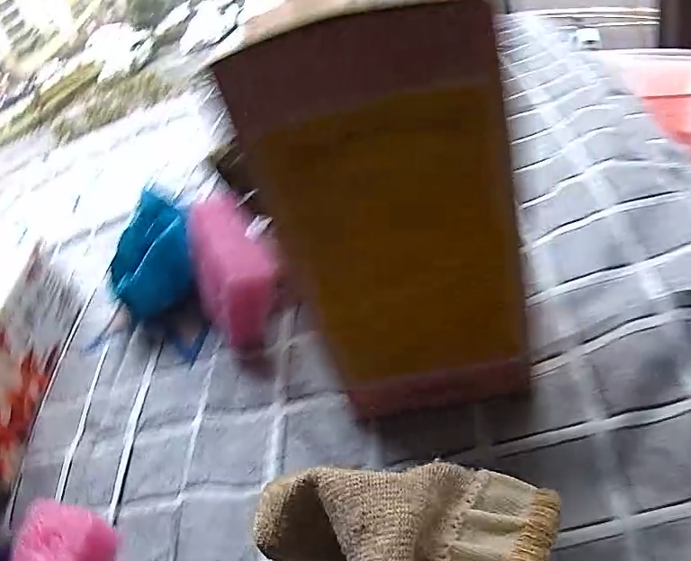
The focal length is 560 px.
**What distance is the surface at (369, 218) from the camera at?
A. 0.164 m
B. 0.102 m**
A.

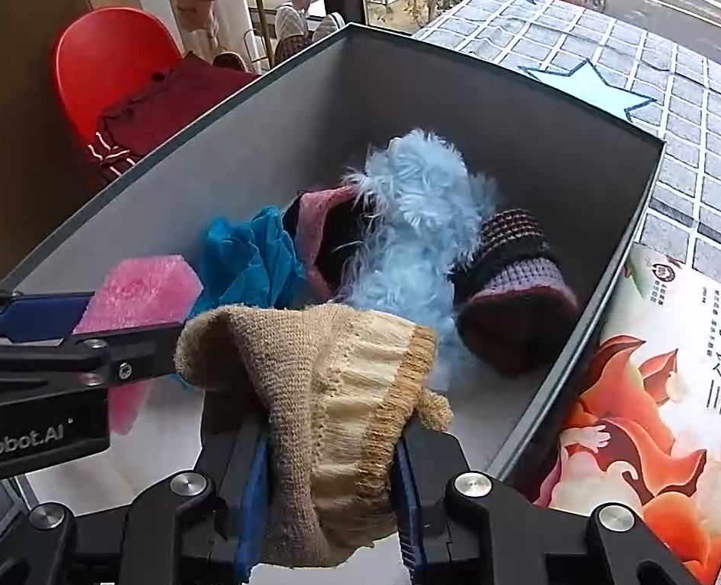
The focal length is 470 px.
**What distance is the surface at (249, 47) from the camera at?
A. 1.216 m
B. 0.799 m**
A.

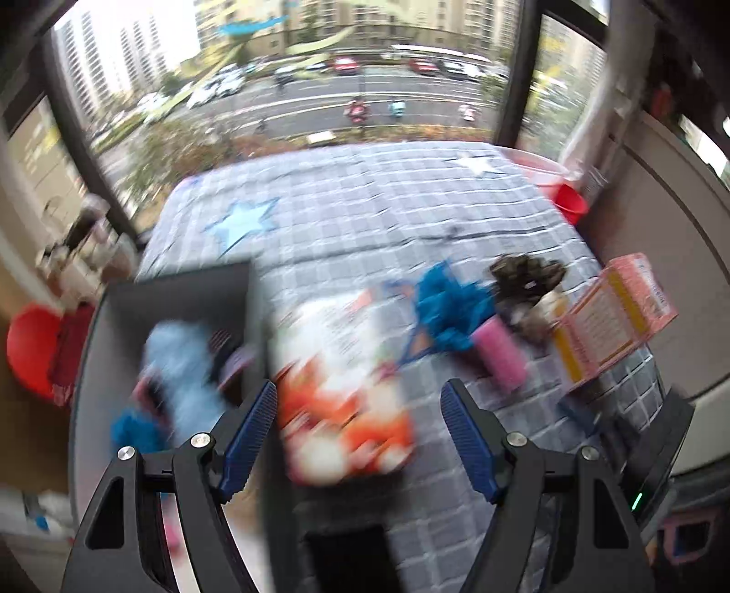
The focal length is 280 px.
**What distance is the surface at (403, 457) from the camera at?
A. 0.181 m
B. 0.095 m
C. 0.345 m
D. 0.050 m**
A.

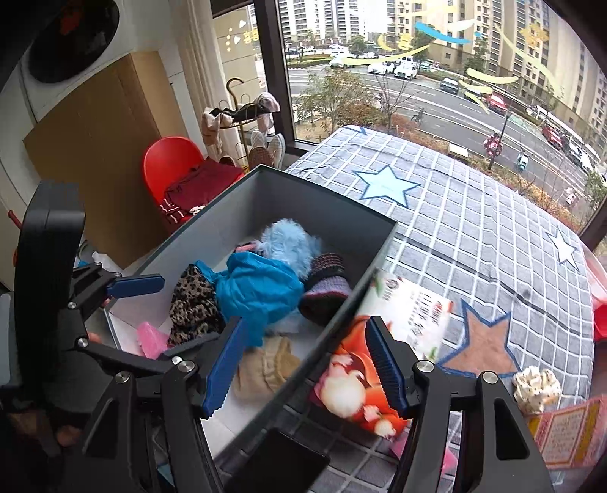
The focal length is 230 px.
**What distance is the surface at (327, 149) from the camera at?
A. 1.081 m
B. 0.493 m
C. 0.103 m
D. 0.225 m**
B.

